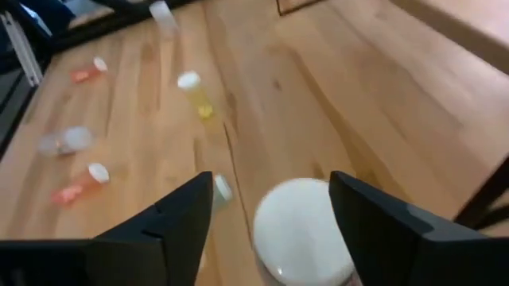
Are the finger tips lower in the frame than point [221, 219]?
no
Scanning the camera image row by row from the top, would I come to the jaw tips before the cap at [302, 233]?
yes
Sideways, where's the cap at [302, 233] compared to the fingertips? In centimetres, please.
3.2 centimetres right
